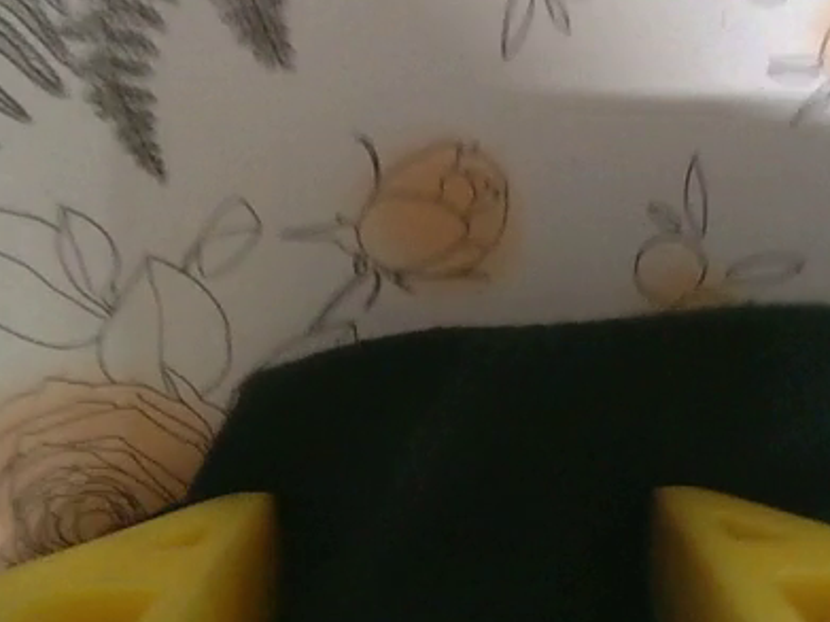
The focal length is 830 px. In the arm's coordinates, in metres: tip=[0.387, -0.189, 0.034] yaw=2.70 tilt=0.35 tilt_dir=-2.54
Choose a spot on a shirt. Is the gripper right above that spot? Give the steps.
Shirt: pixel (612, 434)
Where the gripper would land: (463, 523)
Error right in the picture ~ 0.018 m
Error up in the picture ~ 0.009 m
Picture right, in the arm's axes = (cos(yaw), sin(yaw)) = (cos(2.70), sin(2.70)) = (-0.904, 0.427)
Picture up, in the arm's axes = (-sin(yaw), cos(yaw)) = (-0.427, -0.904)
Move = error right * picture right + error up * picture up = 0.018 * (-0.904, 0.427) + 0.009 * (-0.427, -0.904) = (-0.020, 0.000) m
New position = tip + move = (0.387, -0.189) + (-0.020, 0.000) = (0.367, -0.189) m
Distance to move = sqrt((-0.020)**2 + 0.000**2) = 0.02000 m
Lined up (within 0.02 m)? 0.02000 >= 0.02, so no
